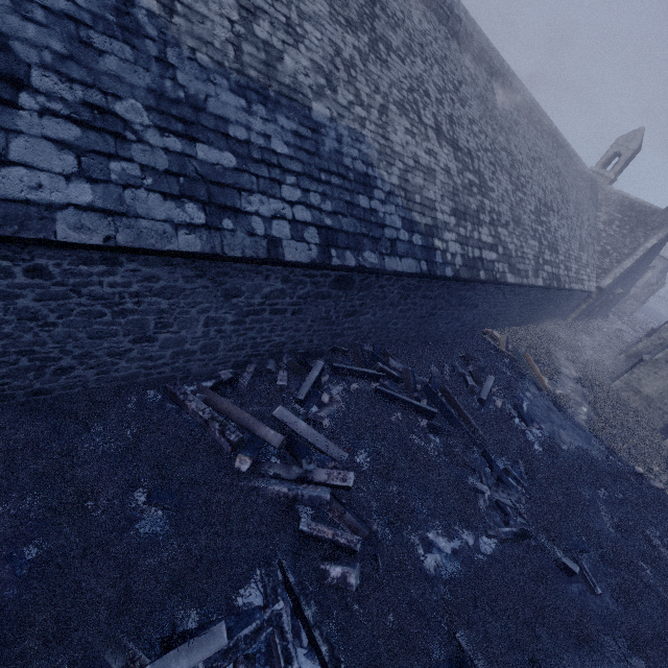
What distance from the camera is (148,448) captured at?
4.64 m

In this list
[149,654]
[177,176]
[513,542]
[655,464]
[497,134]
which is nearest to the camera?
[149,654]

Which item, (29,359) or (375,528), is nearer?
(29,359)

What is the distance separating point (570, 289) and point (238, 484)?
63.2 feet

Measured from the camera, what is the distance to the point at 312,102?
573cm

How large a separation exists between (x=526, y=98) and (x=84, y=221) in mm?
19244

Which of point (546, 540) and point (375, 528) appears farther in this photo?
point (546, 540)

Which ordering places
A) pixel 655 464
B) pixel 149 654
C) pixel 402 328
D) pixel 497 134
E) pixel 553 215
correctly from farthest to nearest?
pixel 553 215
pixel 497 134
pixel 655 464
pixel 402 328
pixel 149 654

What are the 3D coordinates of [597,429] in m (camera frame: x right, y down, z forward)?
(9.31, 3.38, 11.80)

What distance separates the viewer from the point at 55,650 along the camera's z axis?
118 inches

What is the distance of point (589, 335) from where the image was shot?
24297 millimetres

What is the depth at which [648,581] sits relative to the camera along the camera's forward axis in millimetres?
6762

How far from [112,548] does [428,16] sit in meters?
13.8

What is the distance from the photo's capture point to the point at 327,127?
19.5ft

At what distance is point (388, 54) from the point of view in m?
7.65

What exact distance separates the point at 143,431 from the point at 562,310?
23.7 meters

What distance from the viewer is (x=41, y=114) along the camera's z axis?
10.6 ft

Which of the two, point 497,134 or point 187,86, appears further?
point 497,134

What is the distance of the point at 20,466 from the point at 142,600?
2087 millimetres

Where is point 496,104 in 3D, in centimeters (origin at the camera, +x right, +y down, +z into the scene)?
(631, -890, 1298)

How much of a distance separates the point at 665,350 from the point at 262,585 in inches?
736

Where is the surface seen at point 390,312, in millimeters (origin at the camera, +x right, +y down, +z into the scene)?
(1442, -543, 8469)

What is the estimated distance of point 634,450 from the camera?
11219 millimetres
